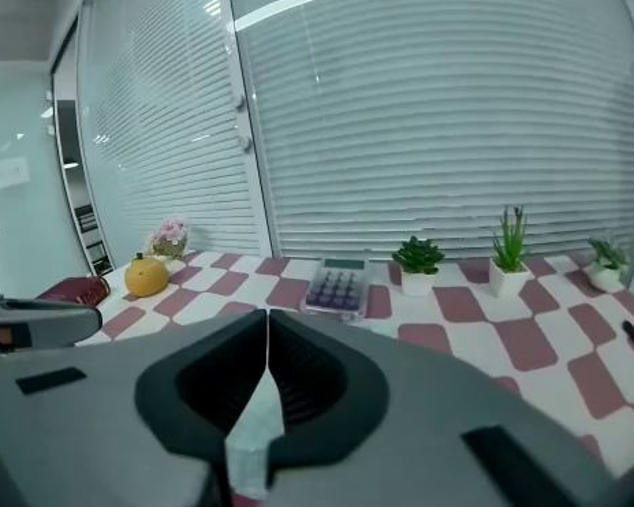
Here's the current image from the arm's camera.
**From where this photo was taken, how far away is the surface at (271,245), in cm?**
49.3 cm

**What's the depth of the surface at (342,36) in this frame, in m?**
0.273 m

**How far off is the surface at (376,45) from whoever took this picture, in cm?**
27.3 cm

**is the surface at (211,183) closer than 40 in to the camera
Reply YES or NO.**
YES

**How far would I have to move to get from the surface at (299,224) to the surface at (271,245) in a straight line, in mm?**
86 mm

